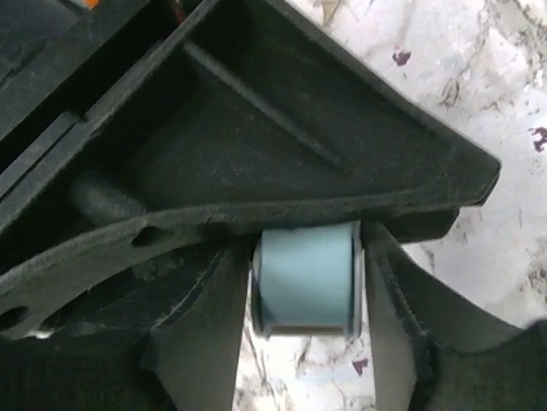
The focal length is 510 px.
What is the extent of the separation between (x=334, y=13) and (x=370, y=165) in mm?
181

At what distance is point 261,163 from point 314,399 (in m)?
0.184

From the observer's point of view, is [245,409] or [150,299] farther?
[245,409]

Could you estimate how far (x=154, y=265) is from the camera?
0.424ft

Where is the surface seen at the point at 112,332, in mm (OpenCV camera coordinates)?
(-23, 18, 77)

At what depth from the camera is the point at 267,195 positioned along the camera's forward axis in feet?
0.393

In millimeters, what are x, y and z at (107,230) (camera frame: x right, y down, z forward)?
(-33, 5, 109)

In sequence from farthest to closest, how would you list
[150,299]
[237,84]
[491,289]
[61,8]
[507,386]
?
1. [491,289]
2. [61,8]
3. [237,84]
4. [150,299]
5. [507,386]

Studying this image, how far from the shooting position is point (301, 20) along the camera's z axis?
12.1 cm

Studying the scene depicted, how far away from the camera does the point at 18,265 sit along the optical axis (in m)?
0.115

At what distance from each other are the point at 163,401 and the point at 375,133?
73 millimetres

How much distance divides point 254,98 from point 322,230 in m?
0.035

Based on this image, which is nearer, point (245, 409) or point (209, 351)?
point (209, 351)

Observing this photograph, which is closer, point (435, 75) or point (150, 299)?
point (150, 299)

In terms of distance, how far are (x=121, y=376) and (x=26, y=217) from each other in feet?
0.181

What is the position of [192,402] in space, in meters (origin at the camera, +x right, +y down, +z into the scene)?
(-0.015, 0.036, 0.099)

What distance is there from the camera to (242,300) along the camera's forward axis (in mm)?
148

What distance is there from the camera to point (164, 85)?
121mm

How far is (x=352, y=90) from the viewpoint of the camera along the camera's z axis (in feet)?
0.402

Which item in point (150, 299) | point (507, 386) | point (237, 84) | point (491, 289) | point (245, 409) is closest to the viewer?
point (507, 386)

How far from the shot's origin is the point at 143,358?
0.074m

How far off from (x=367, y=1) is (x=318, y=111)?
16.3cm

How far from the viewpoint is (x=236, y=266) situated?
135mm
